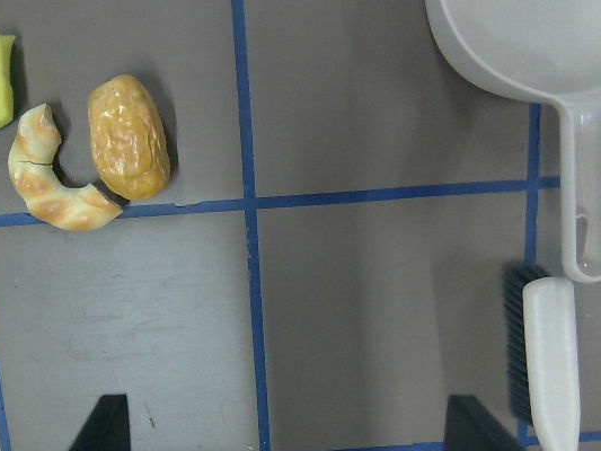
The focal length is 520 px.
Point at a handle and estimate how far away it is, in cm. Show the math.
Location: (580, 113)
Opposite edges: (579, 96), (579, 281)
Size in pixels = 281 - 96 = 185 px
True size ≈ 13.8 cm
Distance = focal length * true size / size in pixels = 520 * 13.8 / 185 = 38.8 cm
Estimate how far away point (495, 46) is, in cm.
42.6
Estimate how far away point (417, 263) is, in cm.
45.1
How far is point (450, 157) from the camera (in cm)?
44.1
